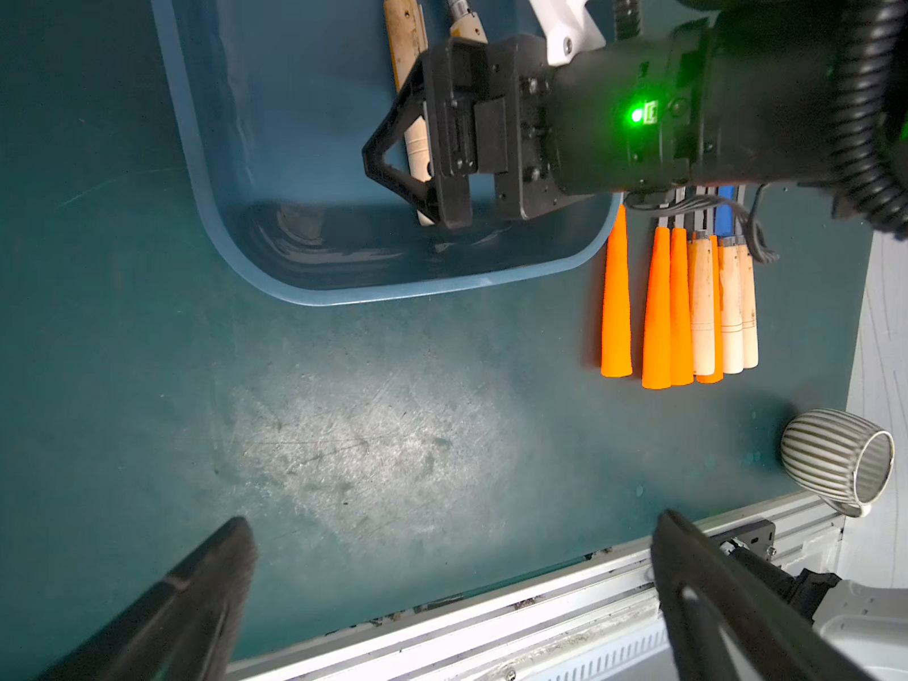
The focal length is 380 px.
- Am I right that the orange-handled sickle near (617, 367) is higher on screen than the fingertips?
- yes
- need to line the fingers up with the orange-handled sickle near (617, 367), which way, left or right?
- right
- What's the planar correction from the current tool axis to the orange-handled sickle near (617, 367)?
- right by 16.0 centimeters, down by 9.5 centimeters
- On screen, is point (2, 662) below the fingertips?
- yes
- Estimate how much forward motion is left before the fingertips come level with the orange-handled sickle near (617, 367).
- 23.4 centimeters
